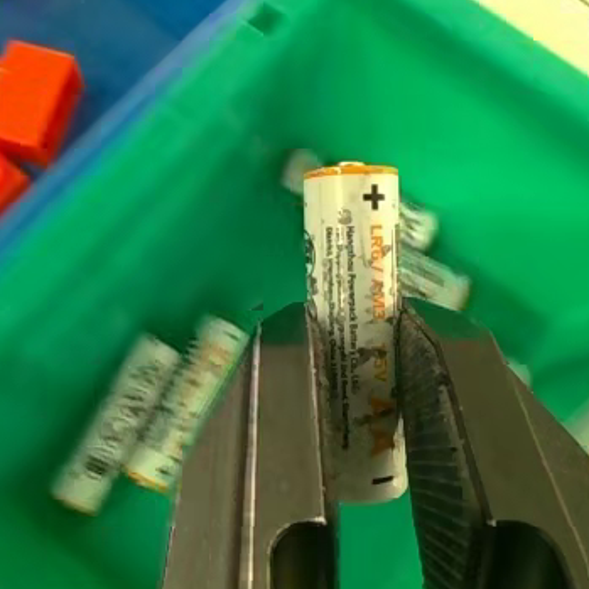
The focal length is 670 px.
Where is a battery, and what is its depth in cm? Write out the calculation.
Location: (351, 198)
Edge pixels: (350, 164), (358, 501)
Span in pixels = √((358 - 350)² + (501 - 164)²) = 337 px
Real span ≈ 4.7 cm
Depth = focal length × real span / span in pixels = 670 × 4.7 / 337 = 9.3 cm
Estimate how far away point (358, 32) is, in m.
0.168
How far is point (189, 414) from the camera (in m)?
0.193
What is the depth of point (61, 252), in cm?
13.0
